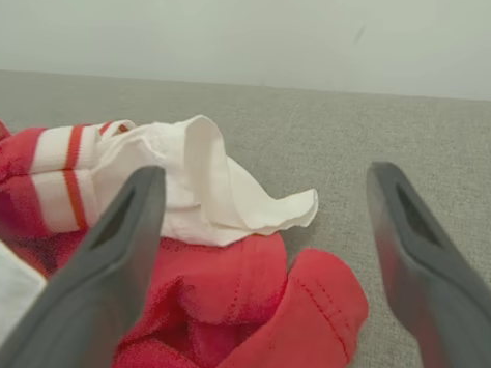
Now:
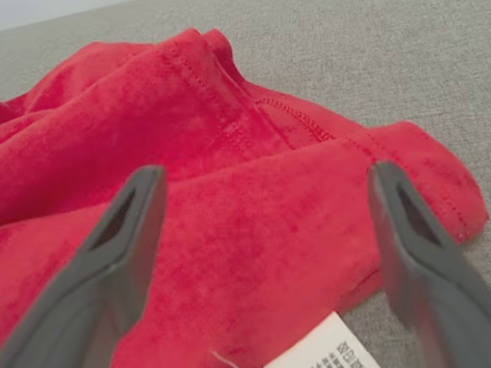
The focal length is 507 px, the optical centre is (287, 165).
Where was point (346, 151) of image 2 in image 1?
out of view
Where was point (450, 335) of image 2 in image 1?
on the gripper
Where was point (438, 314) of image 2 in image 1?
on the gripper
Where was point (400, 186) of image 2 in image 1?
on the gripper
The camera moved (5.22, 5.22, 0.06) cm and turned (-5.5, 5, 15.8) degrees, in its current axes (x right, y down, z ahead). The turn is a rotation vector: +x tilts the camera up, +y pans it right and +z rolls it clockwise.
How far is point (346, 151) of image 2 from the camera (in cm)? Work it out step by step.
In image 1: out of view, so can't triangulate
Depth by eye: about 17.8 cm
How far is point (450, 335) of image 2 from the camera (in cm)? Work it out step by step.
In image 1: it moves with the camera, so can't triangulate
Depth by eye: about 7.4 cm
